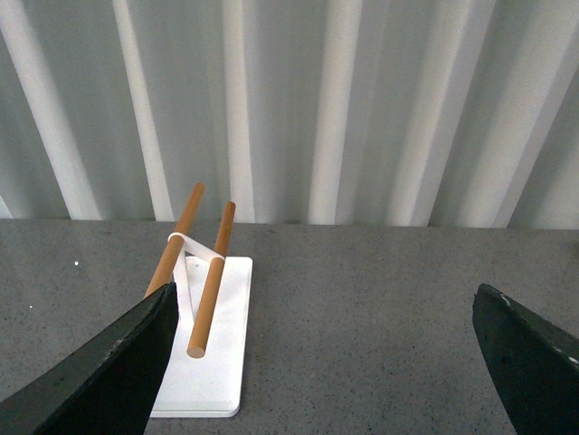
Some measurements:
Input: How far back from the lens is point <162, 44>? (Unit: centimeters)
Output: 51.4 cm, roughly.
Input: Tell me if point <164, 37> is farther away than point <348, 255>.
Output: No.
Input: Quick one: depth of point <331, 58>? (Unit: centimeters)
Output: I'd estimate 53.0 cm.
